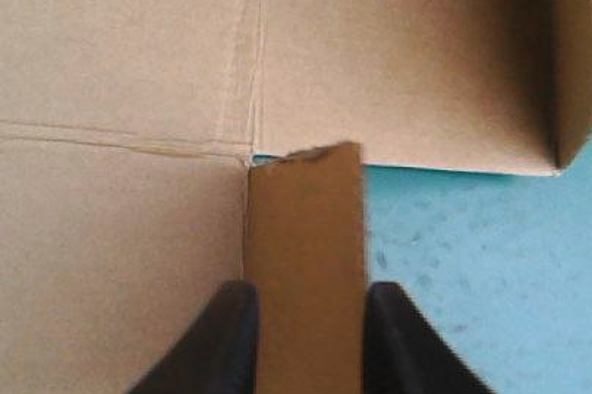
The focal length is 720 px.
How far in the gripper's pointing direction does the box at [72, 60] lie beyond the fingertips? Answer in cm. about 10.1 centimetres
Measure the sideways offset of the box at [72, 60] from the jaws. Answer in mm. left: 68 millimetres
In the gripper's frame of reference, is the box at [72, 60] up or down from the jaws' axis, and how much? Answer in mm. up: 22 millimetres
